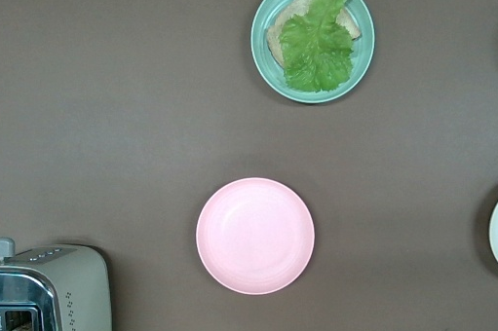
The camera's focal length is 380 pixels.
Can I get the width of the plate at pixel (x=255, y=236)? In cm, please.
It's about 20.2 cm across.
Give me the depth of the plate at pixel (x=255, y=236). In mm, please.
Roughly 661 mm from the viewpoint.
